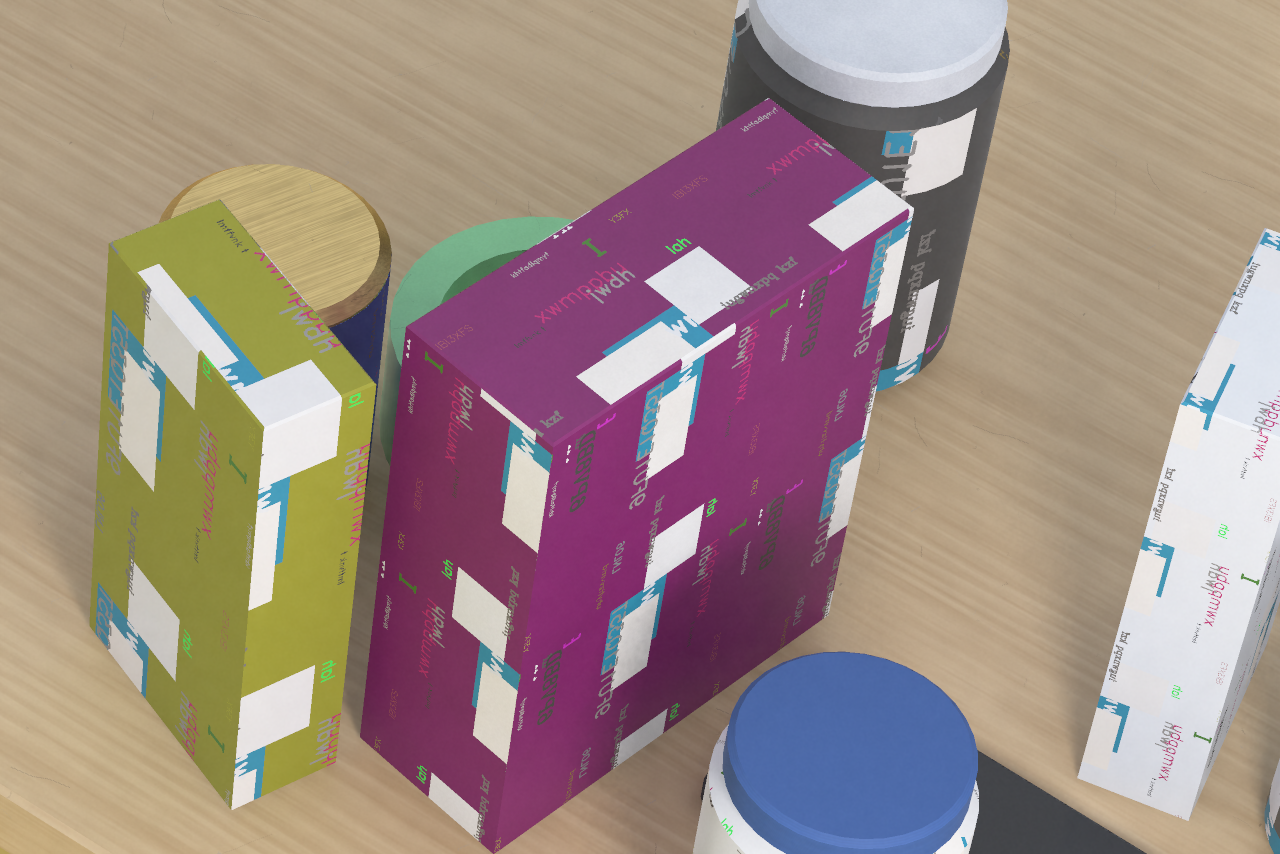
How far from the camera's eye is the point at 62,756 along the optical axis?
1.608m

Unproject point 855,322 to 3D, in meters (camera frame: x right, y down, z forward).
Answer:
(0.065, -0.031, 1.562)

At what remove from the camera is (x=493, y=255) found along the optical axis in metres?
1.708

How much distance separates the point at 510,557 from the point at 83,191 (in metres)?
0.329

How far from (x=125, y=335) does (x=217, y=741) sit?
13.8cm

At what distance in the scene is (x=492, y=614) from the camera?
5.022ft

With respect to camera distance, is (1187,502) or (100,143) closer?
(1187,502)

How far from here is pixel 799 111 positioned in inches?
65.07

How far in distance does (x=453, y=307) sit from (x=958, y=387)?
0.310m

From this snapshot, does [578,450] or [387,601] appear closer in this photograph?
[578,450]

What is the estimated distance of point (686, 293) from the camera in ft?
4.950

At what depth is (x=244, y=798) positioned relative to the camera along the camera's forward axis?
5.247 ft

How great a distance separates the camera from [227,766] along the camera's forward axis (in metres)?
1.589

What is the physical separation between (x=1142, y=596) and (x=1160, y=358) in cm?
21.4

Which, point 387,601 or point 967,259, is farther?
point 967,259

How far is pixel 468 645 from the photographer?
154.9cm

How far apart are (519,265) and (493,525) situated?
0.076m

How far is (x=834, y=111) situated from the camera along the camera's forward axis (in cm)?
164.9

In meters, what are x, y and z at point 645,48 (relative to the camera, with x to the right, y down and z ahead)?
(0.002, -0.135, 1.854)

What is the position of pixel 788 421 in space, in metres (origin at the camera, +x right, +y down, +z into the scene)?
(0.045, -0.002, 1.569)

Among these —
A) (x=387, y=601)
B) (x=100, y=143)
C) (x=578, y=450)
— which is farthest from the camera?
(x=100, y=143)

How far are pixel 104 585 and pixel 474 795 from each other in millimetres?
136

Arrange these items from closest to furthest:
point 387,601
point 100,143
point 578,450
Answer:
point 578,450 → point 387,601 → point 100,143
